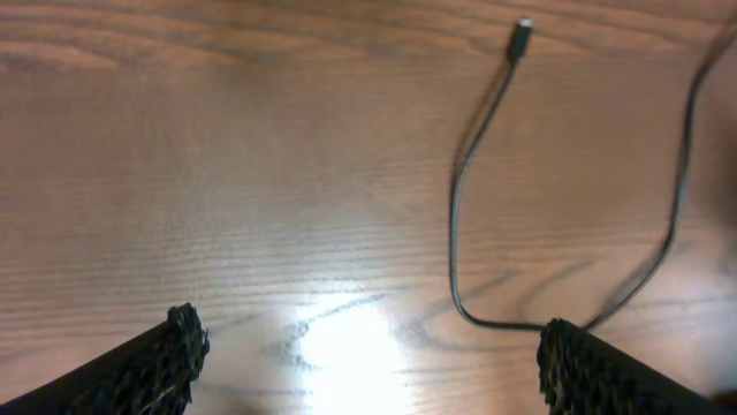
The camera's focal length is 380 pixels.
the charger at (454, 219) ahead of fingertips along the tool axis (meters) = 0.197
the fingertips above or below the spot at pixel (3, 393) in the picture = above
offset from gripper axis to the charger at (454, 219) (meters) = right by 0.067 / down by 0.069
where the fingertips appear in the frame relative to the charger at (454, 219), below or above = below
